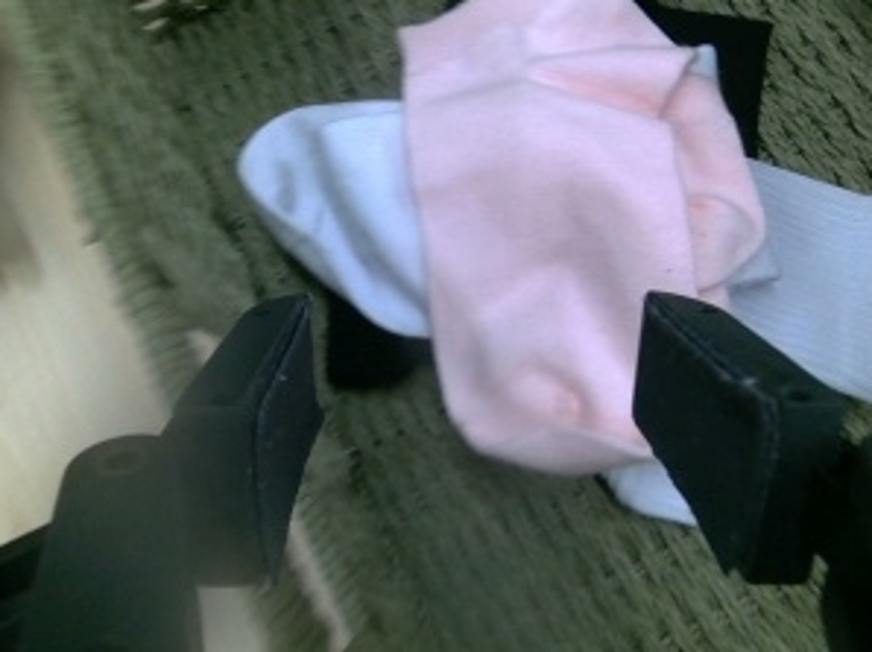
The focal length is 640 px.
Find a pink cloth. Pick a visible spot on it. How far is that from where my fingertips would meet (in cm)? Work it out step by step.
Where the fingertips would meet: at (470, 337), depth ≈ 11.2 cm
Pink cloth: at (583, 182), depth ≈ 18.4 cm
Forward = object depth − fingertip depth = 18.4 − 11.2 = 7.2 cm
Right of the fingertips ≈ 3.8 cm
Down from the fingertips ≈ -4.1 cm
Straight-line distance = √(forward² + right² + down²) = √(7.2² + 3.8² + (-4.1)²) = 9.1 cm
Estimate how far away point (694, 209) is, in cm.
18.6
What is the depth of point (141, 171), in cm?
16.1
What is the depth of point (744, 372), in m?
0.074
